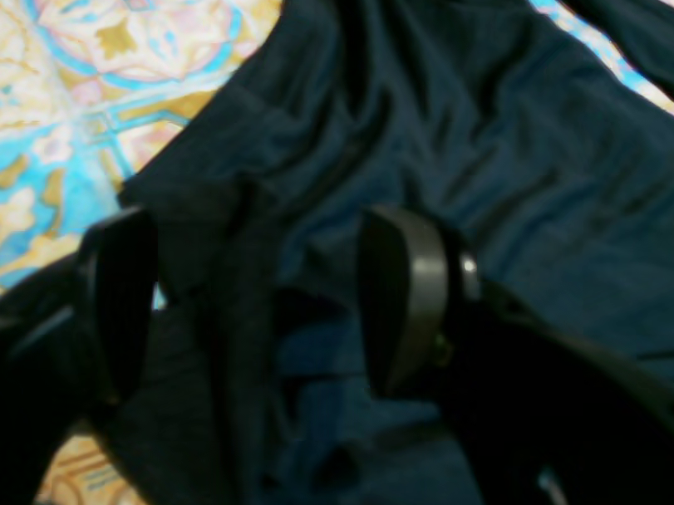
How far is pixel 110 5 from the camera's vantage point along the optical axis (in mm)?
177

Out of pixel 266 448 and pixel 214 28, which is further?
pixel 214 28

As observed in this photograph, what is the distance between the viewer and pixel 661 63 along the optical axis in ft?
1.073

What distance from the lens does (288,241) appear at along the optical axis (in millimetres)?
155

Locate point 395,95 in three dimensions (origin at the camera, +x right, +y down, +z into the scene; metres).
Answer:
(0.025, -0.071, 0.213)

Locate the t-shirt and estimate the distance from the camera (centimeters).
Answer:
(480,145), 22.9 centimeters

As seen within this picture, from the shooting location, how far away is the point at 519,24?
253 millimetres

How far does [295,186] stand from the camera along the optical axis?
16.7cm

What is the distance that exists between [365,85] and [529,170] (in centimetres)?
9.0

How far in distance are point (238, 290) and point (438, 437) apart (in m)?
0.081

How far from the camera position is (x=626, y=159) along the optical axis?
256 millimetres

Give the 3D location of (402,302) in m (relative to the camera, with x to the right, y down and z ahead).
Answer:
(0.012, 0.009, 0.085)

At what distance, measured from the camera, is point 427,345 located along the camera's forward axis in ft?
0.283

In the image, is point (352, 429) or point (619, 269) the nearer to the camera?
point (352, 429)

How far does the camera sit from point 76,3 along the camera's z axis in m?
0.171

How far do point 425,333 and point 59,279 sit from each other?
0.067 m

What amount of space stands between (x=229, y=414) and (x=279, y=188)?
8.0 cm

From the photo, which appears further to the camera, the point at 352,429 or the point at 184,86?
the point at 184,86
